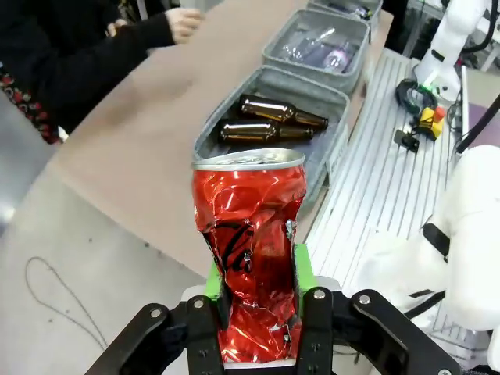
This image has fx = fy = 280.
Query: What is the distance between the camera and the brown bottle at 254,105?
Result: around 57 cm
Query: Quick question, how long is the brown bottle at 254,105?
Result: around 19 cm
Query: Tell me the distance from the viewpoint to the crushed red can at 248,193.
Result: around 12 cm
